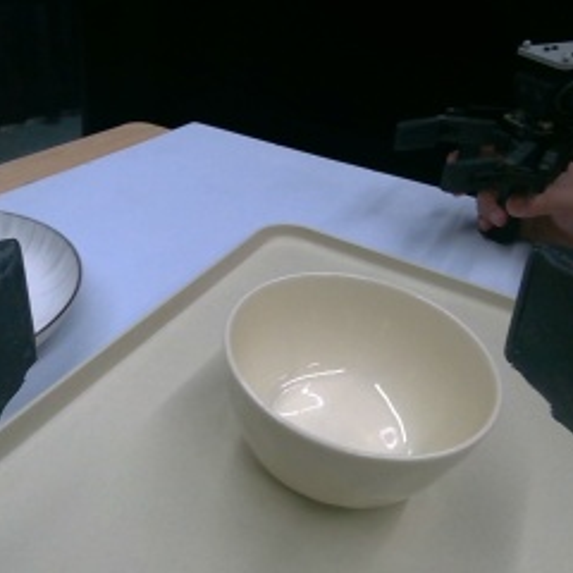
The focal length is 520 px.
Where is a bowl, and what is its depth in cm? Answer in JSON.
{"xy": [361, 383], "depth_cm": 28.8}
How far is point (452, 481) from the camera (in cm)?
25.1
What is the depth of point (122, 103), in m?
1.33
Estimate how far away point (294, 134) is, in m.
1.04
